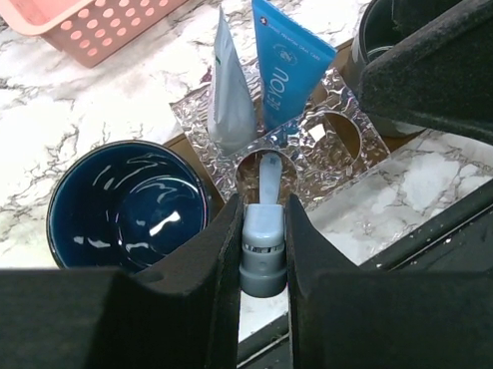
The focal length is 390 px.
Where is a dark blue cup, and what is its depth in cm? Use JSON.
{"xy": [131, 201], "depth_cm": 29.2}
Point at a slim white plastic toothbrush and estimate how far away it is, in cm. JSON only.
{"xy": [263, 264], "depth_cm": 11.7}
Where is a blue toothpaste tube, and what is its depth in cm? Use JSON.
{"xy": [294, 59], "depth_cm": 18.8}
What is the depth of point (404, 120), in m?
0.10
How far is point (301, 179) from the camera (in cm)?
23.2
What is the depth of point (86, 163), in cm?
22.3
